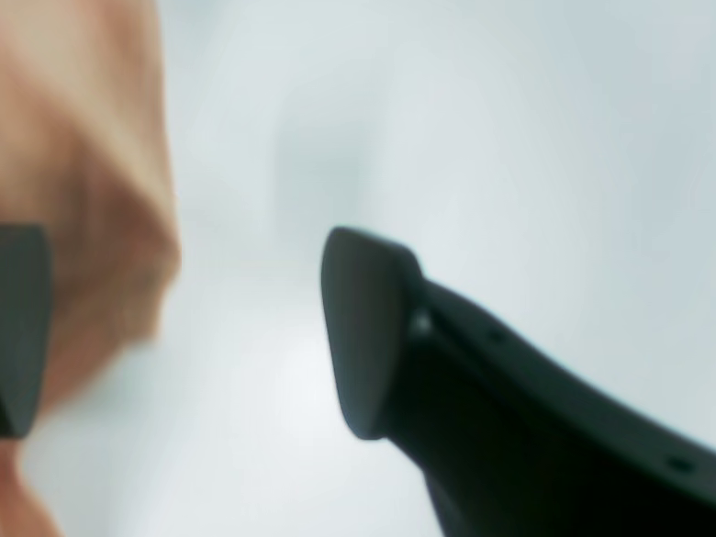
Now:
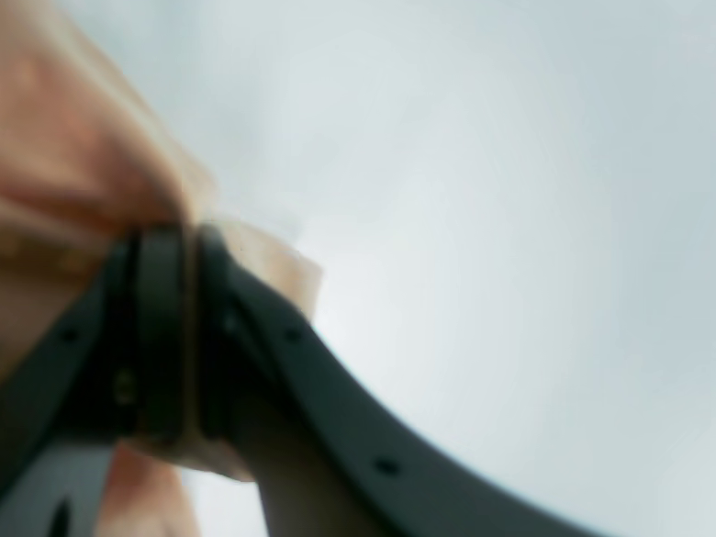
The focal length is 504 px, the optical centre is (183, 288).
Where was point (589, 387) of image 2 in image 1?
hidden
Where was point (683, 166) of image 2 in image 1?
[635, 146]
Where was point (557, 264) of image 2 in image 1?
[506, 262]
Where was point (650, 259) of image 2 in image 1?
[613, 247]
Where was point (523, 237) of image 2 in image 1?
[462, 236]
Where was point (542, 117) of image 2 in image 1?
[463, 112]
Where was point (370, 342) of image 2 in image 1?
[303, 360]
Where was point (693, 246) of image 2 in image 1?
[661, 228]
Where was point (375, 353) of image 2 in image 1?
[311, 371]
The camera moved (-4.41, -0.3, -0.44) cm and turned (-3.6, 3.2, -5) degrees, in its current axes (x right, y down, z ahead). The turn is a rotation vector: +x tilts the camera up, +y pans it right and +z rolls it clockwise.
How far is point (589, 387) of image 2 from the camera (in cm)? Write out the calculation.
Match in image 1: hidden, so can't triangulate
Estimated depth ≈ 25.5 cm
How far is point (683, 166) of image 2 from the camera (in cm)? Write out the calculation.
Match in image 1: (635, 146)
Lens distortion: too large to triangulate
Estimated depth ≈ 25.3 cm
